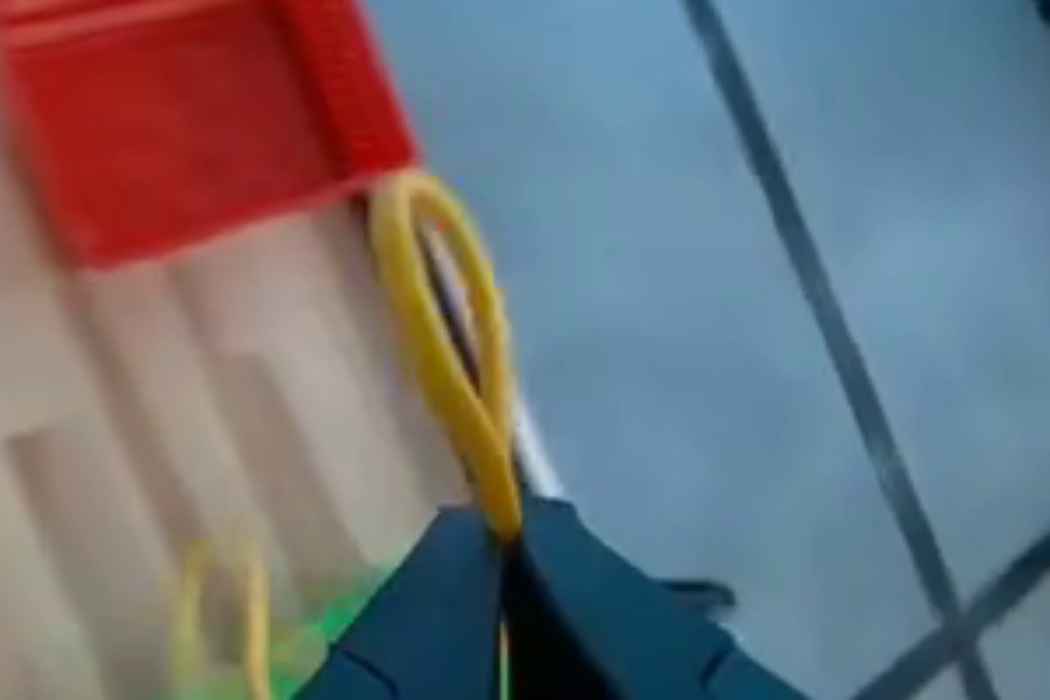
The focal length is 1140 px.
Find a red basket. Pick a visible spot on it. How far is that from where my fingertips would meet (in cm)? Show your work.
Where the fingertips would meet: at (513, 551), depth: about 10.9 cm
Red basket: at (190, 82), depth: about 48.2 cm
Forward = object depth - fingertip depth = 48.2 - 10.9 = 37.3 cm
Right of the fingertips: about -10.1 cm
Down from the fingertips: about -13.6 cm
Total distance = sqrt(forward^2 + right^2 + down^2) = sqrt(37.3^2 + (-10.1)^2 + (-13.6)^2) = 41.0 cm
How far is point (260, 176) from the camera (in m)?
0.490
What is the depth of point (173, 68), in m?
0.480
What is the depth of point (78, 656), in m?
0.423
